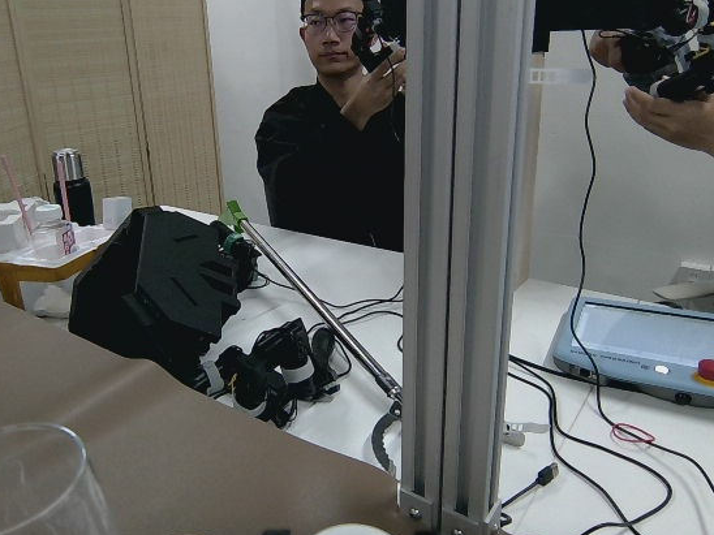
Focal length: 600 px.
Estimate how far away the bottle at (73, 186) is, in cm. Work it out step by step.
Physical span ≈ 7.2 cm
Edge pixels: (53, 189), (91, 185)
Span in pixels = √((91 − 53)² + (189 − 185)²) = 38 px
Depth = focal length × physical span ÷ span in pixels = 600 × 7.2 ÷ 38 = 113.7 cm
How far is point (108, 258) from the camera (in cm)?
88.9
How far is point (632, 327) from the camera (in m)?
0.847
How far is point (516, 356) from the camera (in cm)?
84.1
